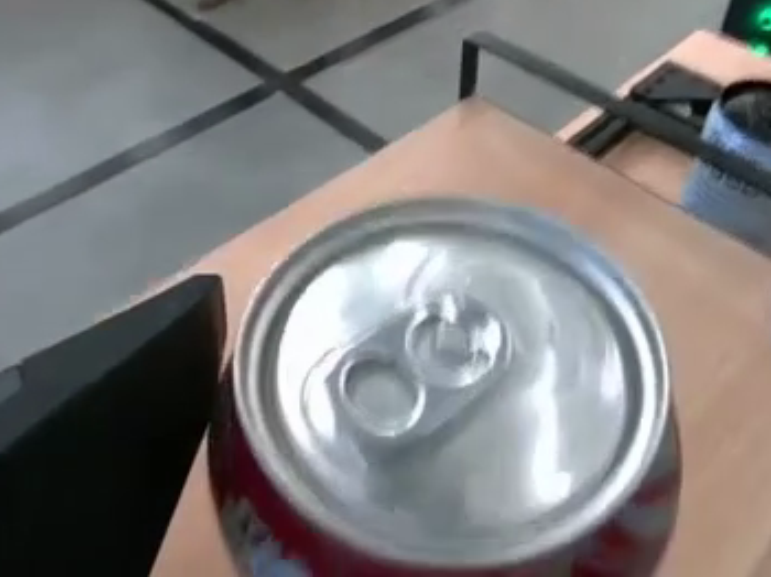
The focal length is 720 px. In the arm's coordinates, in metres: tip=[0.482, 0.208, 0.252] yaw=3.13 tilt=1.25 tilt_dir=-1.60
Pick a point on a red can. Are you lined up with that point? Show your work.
Red can: at (452, 379)
Going straight down, the gripper lands at: (500, 310)
Offset right in the picture: about -0.008 m
Offset up in the picture: about -0.018 m
Picture right, in the arm's axes = (cos(yaw), sin(yaw)) = (cos(3.13), sin(3.13)) = (-1.000, 0.012)
Picture up, in the arm's axes = (-sin(yaw), cos(yaw)) = (-0.012, -1.000)
Move = offset right * picture right + offset up * picture up = -0.008 * (-1.000, 0.012) + (-0.018) * (-0.012, -1.000) = (0.008, 0.018) m
Target = tip + move = (0.482, 0.208) + (0.008, 0.018) = (0.490, 0.226) m
Distance to move = sqrt(0.008^2 + 0.018^2) = 0.01970 m
Lined up (within 0.02 m)? 0.01970 < 0.02, so yes
